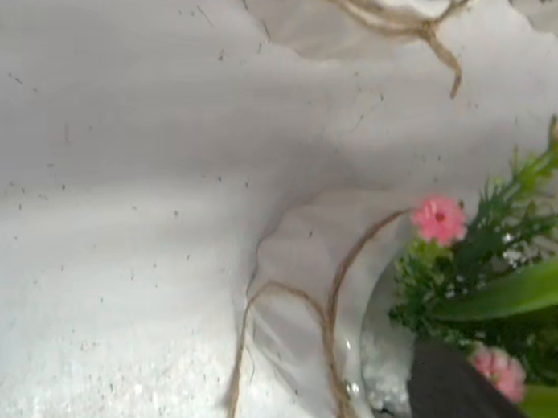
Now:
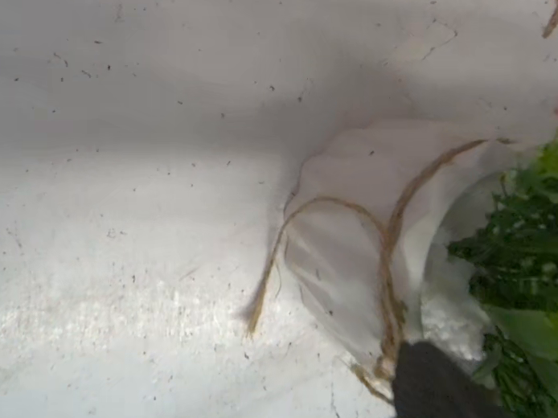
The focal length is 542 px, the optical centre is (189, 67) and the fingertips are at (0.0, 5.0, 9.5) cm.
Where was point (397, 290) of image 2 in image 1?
[340, 369]
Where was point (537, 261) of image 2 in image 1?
[447, 328]
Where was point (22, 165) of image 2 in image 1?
out of view
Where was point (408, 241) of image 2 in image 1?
[343, 321]
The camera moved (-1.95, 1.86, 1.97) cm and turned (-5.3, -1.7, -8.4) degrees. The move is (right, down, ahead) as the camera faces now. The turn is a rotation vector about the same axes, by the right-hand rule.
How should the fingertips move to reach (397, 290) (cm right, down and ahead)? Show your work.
Same point in image 1: (340, 369)
Lens distortion: small
Corrected for the turn = (340, 369) rotated by (5.3, 1.7, 8.4) degrees = (309, 327)
Shift in x = 309 − 397 = -88 px
Pixels from centre = 309 − 189 = 120 px
Depth = (focal length × move right − pixels from centre × move ahead) ÷ shift = (542 × (-1.95) − 120 × 1.97) ÷ (-88) = (-1056.9 − 236.4) ÷ (-88) = -1293.3 ÷ (-88) = 14.7 cm
Right of the camera ≈ 5.7 cm
Down from the camera ≈ 5.7 cm
Offset = (right, down, depth) − fingertips = (5.7, 5.7, 14.7) − (0.0, 5.0, 9.5) = (5.7, 0.7, 5.2) cm
Is that point where the fingertips would close? no
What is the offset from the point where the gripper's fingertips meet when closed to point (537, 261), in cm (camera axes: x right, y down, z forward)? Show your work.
Same point in image 1: (447, 328)
Lens distortion: small
Corrected for the turn = (447, 328) rotated by (5.3, 1.7, 8.4) degrees = (419, 306)
Shift in x = 419 − 537 = -118 px
Pixels from centre = 419 − 189 = 230 px
Depth = (focal length × move right − pixels from centre × move ahead) ÷ shift = (542 × (-1.95) − 230 × 1.97) ÷ (-118) = (-1056.9 − 453.1) ÷ (-118) = -1510 ÷ (-118) = 12.8 cm
Right of the camera ≈ 8.2 cm
Down from the camera ≈ 4.3 cm
Offset = (right, down, depth) − fingertips = (8.2, 4.3, 12.8) − (0.0, 5.0, 9.5) = (8.2, -0.7, 3.3) cm
Is that point where the fingertips would close? no
